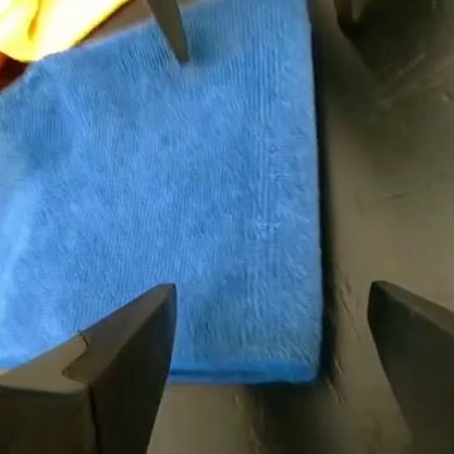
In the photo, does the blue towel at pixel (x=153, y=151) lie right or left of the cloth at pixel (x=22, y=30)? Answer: Right.
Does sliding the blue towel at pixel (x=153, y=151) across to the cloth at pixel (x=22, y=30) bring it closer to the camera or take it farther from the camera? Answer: Farther.
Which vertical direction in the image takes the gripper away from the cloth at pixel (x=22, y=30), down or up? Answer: Down.
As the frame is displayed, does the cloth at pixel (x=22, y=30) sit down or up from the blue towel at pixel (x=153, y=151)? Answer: Up.
